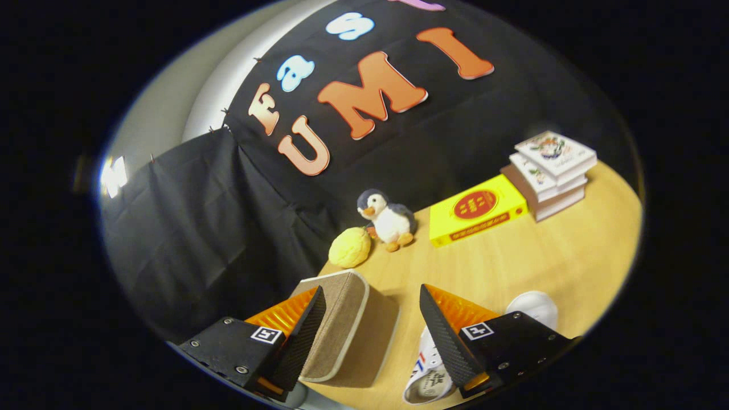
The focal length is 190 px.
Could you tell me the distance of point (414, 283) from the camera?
16.09 inches

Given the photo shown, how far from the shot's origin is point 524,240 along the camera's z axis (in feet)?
0.965

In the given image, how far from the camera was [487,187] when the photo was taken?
48.0 centimetres

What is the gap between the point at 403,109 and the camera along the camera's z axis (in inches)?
22.84

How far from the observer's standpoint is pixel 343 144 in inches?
29.77

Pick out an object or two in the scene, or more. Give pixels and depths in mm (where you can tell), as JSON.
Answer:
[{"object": "wooden table", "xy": [541, 256]}, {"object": "beige fabric storage box", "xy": [342, 324], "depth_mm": 246}, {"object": "flat yellow box", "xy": [475, 216], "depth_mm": 417}, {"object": "penguin toy", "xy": [387, 219], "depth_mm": 579}, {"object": "yellow round plush", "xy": [349, 247], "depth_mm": 621}, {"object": "white shoe", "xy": [427, 370]}]

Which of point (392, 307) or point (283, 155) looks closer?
point (392, 307)

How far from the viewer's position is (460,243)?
1.412 feet

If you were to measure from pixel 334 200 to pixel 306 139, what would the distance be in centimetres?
39.1

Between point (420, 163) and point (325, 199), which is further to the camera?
point (325, 199)

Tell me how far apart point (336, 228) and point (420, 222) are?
0.648 meters

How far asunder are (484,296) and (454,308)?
0.249 meters

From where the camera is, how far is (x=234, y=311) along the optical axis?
679mm

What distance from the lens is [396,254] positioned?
563 mm

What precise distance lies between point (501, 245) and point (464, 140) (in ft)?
1.510

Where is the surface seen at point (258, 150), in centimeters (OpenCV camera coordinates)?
(-68.9, -44.0, 94.0)

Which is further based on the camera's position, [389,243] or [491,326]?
[389,243]

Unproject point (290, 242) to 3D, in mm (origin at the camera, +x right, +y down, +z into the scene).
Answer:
(-509, 223, 1107)
